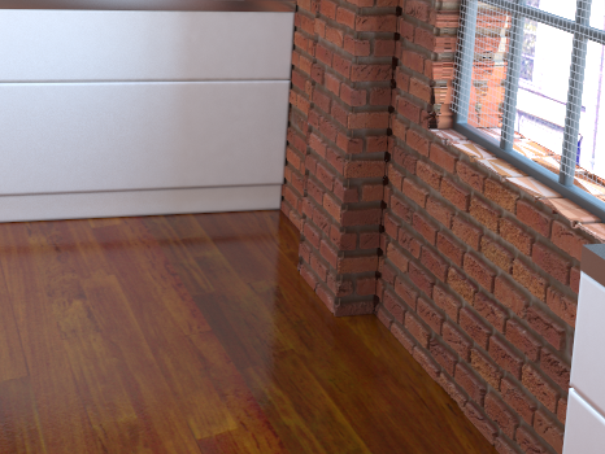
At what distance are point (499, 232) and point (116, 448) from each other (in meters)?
1.10

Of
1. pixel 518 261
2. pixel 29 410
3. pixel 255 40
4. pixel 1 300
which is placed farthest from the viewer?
pixel 255 40

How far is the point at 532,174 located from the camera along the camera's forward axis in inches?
117

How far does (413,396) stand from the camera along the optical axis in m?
3.36

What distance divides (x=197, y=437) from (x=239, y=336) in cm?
59

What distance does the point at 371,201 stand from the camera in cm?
373

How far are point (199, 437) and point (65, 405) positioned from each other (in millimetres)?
382

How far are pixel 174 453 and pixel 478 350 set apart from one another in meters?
0.84

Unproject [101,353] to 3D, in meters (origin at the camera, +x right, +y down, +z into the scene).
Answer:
(-0.58, 0.36, 3.47)

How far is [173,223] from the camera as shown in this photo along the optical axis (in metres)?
4.51

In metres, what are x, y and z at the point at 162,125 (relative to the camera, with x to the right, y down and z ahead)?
(-0.54, -0.39, 4.45)

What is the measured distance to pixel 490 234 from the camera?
3.09 meters

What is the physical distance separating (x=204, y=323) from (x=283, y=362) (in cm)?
34

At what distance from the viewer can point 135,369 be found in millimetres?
3392

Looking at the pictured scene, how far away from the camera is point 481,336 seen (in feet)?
10.4

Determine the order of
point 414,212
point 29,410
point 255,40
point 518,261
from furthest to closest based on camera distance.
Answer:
point 255,40
point 414,212
point 29,410
point 518,261

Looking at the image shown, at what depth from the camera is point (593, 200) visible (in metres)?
2.76

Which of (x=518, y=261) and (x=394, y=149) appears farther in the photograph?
(x=394, y=149)

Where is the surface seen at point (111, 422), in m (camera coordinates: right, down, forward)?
(-0.49, 0.49, 3.11)

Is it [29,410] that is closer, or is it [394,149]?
[29,410]

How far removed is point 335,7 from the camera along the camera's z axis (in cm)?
366

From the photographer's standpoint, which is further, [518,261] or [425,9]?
[425,9]

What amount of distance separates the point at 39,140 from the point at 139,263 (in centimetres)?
64
